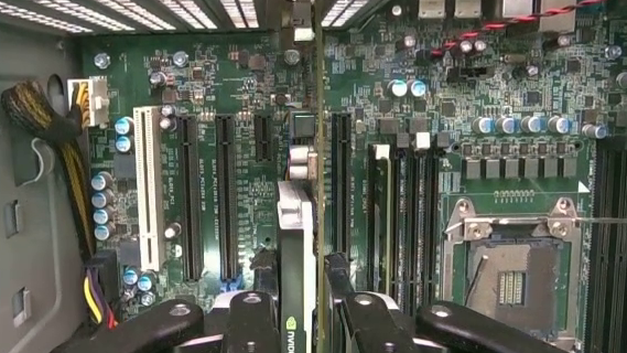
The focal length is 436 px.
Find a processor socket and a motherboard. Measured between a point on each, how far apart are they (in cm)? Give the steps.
Processor socket: pixel (510, 278), depth ≈ 24.1 cm
Motherboard: pixel (220, 85), depth ≈ 23.3 cm
Difference across the image ≈ 19.4 cm
Depth difference = 24.1 - 23.3 = 0.8 cm
Straight-line distance = √(difference across the image² + depth difference²) = √(19.4² + 0.8²) = 19.4 cm
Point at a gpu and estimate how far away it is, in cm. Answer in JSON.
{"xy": [295, 304], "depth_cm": 13.5}
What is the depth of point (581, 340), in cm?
24.4
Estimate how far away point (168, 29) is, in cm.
21.6
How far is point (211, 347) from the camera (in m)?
0.10
